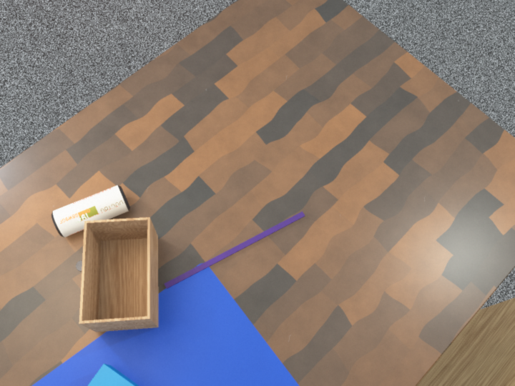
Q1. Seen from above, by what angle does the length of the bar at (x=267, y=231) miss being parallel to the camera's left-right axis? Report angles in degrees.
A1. Roughly 29 deg.

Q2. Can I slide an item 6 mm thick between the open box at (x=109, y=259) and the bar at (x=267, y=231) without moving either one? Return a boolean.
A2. True

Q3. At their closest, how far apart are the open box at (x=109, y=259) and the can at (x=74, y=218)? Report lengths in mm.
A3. Roughly 23 mm.

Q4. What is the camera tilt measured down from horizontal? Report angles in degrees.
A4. Roughly 68 deg.

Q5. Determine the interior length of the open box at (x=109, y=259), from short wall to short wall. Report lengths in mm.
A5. Roughly 162 mm.

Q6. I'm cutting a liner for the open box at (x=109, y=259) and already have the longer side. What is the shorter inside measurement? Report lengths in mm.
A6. Roughly 101 mm.

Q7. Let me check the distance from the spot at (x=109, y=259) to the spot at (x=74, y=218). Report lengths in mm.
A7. Roughly 98 mm.

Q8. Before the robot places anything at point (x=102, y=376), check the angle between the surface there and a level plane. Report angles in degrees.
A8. Roughly 0 deg.

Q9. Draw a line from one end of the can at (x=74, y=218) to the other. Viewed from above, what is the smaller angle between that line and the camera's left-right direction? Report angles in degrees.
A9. Roughly 26 deg.

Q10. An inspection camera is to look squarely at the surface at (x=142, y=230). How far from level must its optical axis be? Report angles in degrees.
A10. Roughly 0 deg.

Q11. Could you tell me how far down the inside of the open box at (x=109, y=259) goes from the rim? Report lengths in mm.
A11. Roughly 106 mm.

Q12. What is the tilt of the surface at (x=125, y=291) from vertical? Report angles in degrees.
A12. Roughly 90 deg.

